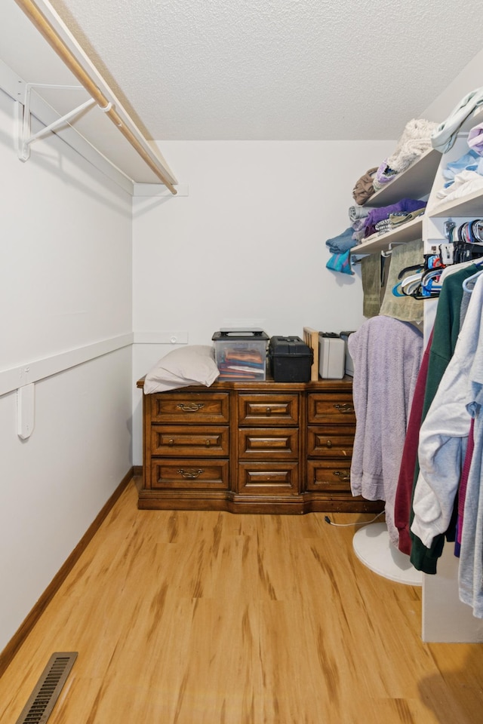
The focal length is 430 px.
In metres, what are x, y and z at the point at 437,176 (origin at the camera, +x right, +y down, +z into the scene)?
(0.70, -0.66, 1.53)

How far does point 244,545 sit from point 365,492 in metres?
0.72

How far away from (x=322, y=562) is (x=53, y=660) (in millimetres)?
1238

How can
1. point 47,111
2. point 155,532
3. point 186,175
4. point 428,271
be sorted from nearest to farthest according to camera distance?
point 428,271 → point 47,111 → point 155,532 → point 186,175

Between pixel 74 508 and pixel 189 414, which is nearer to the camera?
pixel 74 508

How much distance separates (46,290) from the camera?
1.85 metres

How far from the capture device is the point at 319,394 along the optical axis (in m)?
2.64

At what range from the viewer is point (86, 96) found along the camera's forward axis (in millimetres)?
1757

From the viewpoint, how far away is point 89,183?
92.0 inches

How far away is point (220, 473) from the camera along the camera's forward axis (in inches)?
107

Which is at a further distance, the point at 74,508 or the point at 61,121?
the point at 74,508

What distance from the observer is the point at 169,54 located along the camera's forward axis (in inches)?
79.7

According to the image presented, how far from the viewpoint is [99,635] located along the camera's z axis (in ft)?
5.42

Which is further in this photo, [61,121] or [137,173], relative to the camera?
[137,173]

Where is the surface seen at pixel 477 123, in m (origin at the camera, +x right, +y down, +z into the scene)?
(0.77, -0.78, 1.41)

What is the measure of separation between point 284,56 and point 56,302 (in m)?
1.56

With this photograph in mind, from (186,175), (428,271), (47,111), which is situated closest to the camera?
(428,271)

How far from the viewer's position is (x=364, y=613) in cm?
179

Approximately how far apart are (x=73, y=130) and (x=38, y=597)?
83.3 inches

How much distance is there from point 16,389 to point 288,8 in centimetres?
182

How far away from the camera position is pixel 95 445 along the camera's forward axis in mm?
2465

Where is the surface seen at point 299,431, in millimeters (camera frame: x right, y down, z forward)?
(355, 425, 2650)

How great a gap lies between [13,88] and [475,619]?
260 cm
